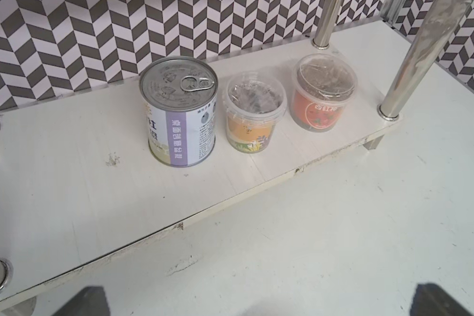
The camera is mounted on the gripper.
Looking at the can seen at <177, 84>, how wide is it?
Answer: Something like 2.6 inches.
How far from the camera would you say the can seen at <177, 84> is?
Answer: I'd estimate 12.1 inches.
